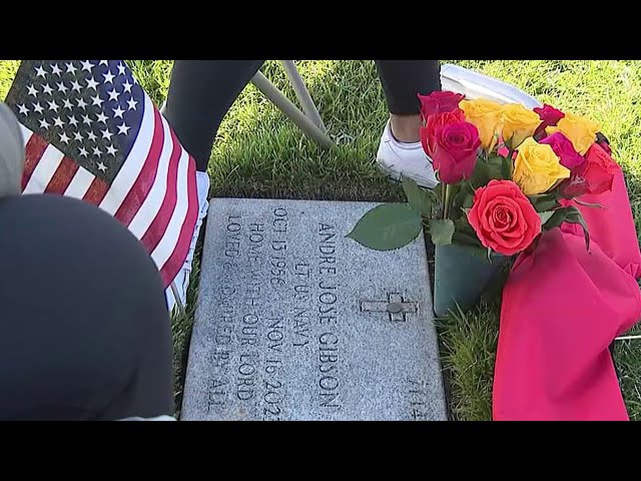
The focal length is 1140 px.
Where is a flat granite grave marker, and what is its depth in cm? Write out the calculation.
Pixel: (309, 321)
Edges: (201, 279), (440, 371)
Span in pixels = sqrt((440 - 201)**2 + (371 - 279)**2) = 256 px
True span ~ 34.4 cm
Depth = focal length * true span / span in pixels = 1140 * 34.4 / 256 = 153.2 cm
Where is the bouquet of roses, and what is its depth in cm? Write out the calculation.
Pixel: (494, 177)
Edges: (348, 235), (606, 143)
Span in pixels = sqrt((606 - 348)**2 + (235 - 143)**2) = 274 px
True span ~ 33.4 cm
Depth = focal length * true span / span in pixels = 1140 * 33.4 / 274 = 139.0 cm
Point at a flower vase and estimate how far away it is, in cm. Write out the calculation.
Pixel: (461, 277)
Edges: (434, 302), (494, 254)
Span in pixels = sqrt((494 - 434)**2 + (302 - 254)**2) = 77 px
True span ~ 10.1 cm
Depth = focal length * true span / span in pixels = 1140 * 10.1 / 77 = 149.5 cm
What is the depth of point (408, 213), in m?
1.44
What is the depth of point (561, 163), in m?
1.36
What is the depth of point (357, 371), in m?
1.50
